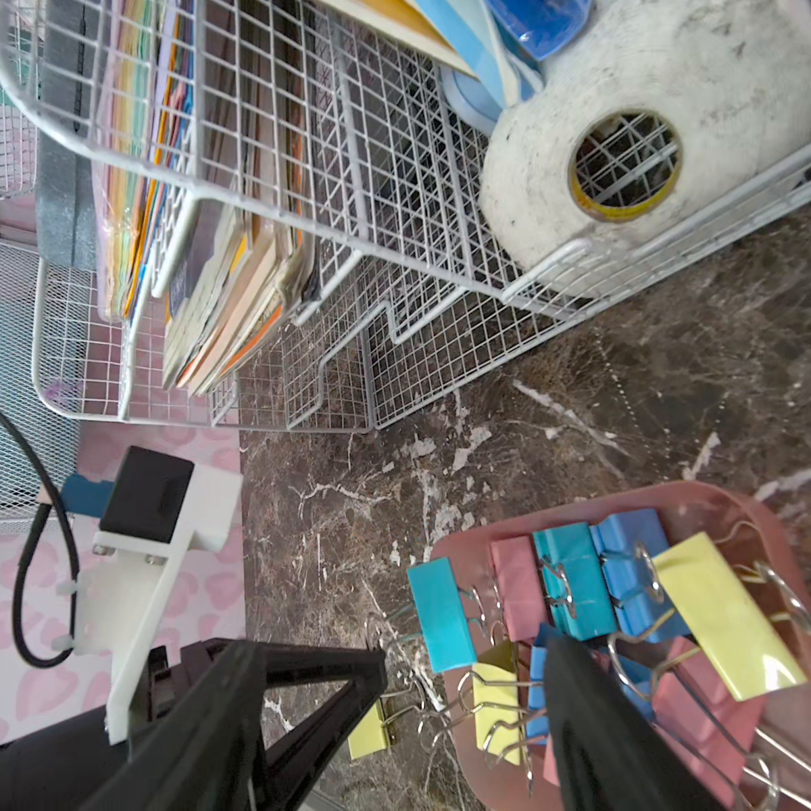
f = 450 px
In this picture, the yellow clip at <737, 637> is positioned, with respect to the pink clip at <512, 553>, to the right.
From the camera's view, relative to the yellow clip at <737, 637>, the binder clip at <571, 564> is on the left.
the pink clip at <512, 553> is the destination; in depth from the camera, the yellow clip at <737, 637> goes farther
